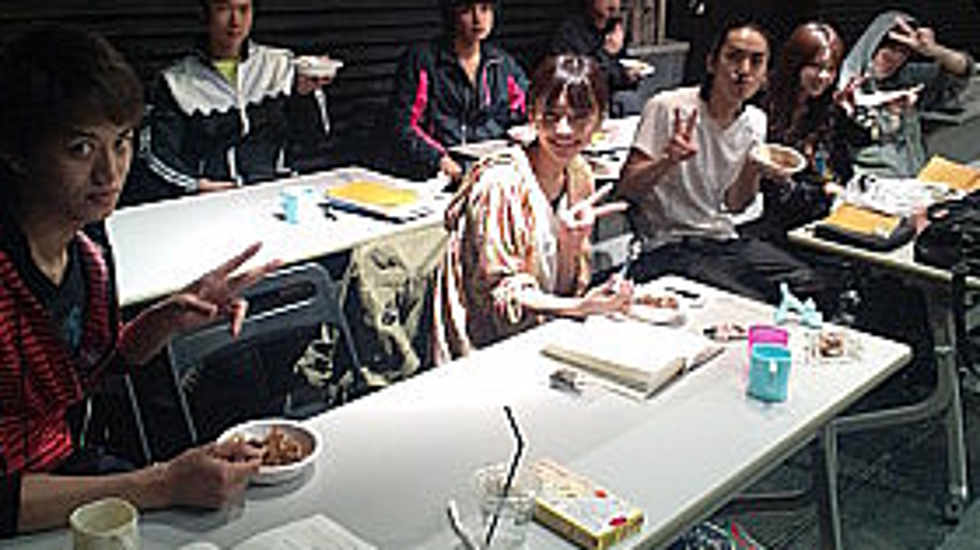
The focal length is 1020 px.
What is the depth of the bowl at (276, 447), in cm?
155.4
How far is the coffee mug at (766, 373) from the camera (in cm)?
185.9
